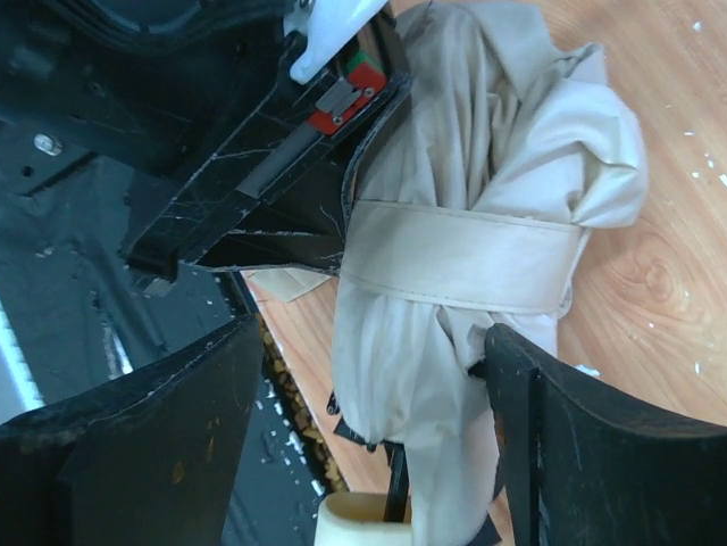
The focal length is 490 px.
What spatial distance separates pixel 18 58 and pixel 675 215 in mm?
227

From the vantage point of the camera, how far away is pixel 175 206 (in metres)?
0.12

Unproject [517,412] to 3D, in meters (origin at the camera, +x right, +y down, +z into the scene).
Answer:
(0.034, 0.031, 0.107)

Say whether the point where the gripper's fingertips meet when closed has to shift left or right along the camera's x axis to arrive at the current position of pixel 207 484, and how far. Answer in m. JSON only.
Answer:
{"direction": "left", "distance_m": 0.037}

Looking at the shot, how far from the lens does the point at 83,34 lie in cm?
9.8

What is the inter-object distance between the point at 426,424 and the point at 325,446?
0.10m

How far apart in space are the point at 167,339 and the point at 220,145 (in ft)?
0.56

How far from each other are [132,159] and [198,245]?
0.04m

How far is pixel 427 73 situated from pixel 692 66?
0.14 m

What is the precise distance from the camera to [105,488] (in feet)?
0.24

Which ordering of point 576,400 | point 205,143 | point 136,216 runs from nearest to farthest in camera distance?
point 576,400, point 205,143, point 136,216

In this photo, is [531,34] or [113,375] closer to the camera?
[531,34]

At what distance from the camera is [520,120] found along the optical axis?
146 mm

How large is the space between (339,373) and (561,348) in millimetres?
103

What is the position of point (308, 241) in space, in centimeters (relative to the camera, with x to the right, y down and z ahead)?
(-2.1, -1.2, 19.2)

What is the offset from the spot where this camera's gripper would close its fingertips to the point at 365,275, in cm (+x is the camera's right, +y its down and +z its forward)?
(-0.2, -1.6, 1.4)

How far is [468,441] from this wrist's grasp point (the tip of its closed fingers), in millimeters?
47

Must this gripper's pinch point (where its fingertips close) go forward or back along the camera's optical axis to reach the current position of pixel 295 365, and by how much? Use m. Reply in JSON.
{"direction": "forward", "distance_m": 0.088}

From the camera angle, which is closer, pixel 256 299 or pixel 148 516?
pixel 148 516

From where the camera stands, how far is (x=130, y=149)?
11.9 centimetres

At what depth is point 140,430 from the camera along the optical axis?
3.24 inches

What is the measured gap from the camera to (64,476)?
6.4 cm

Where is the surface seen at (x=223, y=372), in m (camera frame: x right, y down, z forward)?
(-0.033, 0.024, 0.119)

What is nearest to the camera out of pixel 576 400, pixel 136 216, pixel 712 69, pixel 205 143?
pixel 576 400

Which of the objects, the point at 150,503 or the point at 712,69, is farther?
the point at 712,69

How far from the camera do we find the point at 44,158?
26.9 centimetres

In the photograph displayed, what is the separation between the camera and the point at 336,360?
174mm
